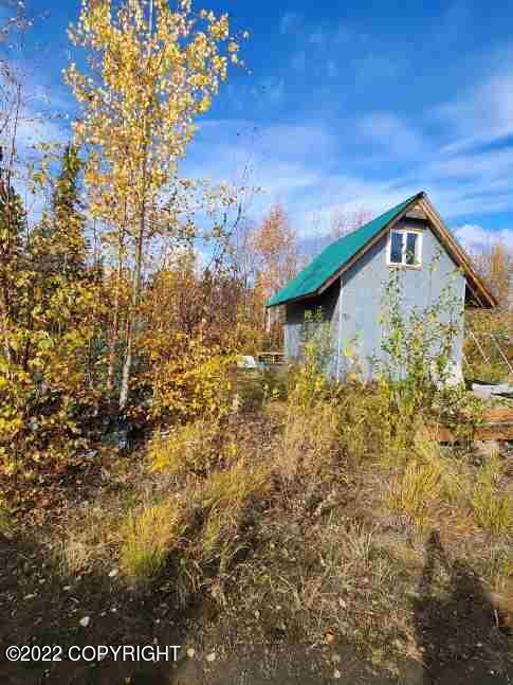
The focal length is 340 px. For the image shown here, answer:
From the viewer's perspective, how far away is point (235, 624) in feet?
6.66

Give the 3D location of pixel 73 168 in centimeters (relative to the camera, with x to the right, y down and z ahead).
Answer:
(-201, -191, 373)

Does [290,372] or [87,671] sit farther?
[290,372]

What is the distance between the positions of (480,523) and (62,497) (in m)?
3.70

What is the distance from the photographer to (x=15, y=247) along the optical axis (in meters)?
2.88

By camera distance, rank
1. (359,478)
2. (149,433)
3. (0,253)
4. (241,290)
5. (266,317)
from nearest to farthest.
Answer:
(0,253) < (359,478) < (149,433) < (241,290) < (266,317)

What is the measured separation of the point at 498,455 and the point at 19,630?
4.93m

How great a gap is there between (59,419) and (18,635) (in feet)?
5.19

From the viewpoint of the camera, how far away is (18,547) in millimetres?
2564

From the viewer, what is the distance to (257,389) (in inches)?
279

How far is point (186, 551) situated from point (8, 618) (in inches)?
41.9

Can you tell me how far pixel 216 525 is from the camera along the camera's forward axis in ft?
8.53

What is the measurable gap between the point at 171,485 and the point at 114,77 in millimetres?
4424

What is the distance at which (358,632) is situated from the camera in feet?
6.53

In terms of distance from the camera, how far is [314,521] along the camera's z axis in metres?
2.95

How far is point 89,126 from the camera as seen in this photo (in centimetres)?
390

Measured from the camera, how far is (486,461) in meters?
3.88

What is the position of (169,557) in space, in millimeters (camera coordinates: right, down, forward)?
(-619, 1532, 2420)

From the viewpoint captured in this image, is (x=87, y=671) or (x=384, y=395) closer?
(x=87, y=671)

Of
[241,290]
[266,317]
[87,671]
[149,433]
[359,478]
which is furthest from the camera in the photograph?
[266,317]

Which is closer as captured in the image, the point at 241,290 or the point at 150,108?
the point at 150,108

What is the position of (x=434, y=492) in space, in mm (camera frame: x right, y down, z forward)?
(1635, 1382, 3121)

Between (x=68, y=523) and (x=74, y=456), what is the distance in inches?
36.5
